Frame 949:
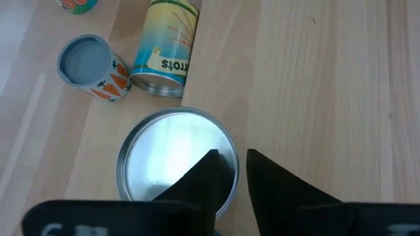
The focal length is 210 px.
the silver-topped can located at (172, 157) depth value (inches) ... 4.7
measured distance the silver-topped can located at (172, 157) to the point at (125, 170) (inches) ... 1.1
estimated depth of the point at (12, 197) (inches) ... 10.6
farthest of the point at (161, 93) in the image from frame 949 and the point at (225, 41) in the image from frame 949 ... point at (161, 93) in the image from frame 949
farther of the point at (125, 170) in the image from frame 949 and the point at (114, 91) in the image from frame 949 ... point at (114, 91) in the image from frame 949
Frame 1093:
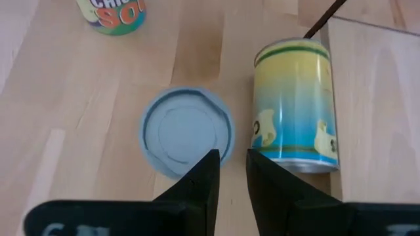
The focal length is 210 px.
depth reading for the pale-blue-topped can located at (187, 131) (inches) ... 5.9
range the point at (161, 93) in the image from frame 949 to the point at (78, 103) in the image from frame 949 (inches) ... 4.8
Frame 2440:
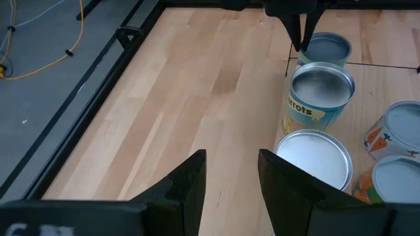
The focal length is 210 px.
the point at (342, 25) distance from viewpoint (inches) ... 19.4
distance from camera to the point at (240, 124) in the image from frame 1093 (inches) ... 8.3
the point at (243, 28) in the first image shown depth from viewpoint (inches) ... 9.5
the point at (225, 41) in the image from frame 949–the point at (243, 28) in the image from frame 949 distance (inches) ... 1.0
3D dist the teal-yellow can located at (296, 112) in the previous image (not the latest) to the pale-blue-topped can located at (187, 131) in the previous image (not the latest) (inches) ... 3.1
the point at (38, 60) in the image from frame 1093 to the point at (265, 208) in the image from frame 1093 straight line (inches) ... 9.4
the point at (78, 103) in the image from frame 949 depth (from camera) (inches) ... 11.5
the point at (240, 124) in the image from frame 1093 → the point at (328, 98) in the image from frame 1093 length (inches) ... 3.2
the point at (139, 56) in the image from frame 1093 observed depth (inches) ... 8.5
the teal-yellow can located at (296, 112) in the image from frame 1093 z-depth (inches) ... 6.0
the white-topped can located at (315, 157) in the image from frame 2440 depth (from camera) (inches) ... 8.0
